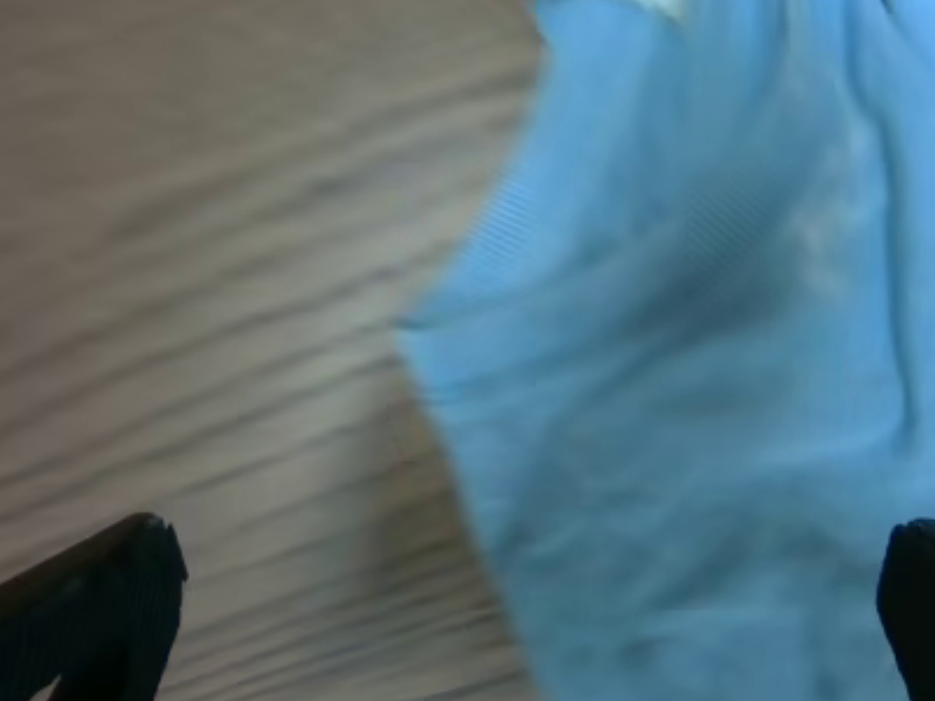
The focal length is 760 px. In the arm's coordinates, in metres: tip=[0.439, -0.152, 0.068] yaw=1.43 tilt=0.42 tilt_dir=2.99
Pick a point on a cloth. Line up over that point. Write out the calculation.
Cloth: pixel (859, 287)
Going straight down, the gripper lands at: (529, 438)
Gap right in the image: about 0.070 m
Gap up in the image: about 0.033 m
Image right, in the arm's axes = (cos(yaw), sin(yaw)) = (cos(1.43), sin(1.43)) = (0.140, 0.990)
Image up, in the arm's axes = (-sin(yaw), cos(yaw)) = (-0.990, 0.140)
Move = gap right * image right + gap up * image up = 0.070 * (0.140, 0.990) + 0.033 * (-0.990, 0.140) = (-0.023, 0.074) m
Target = tip + move = (0.439, -0.152) + (-0.023, 0.074) = (0.416, -0.078) m
Distance to move = sqrt((-0.023)^2 + 0.074^2) = 0.077 m
Already lined up (within 0.02 m)? 0.077 >= 0.02, so no
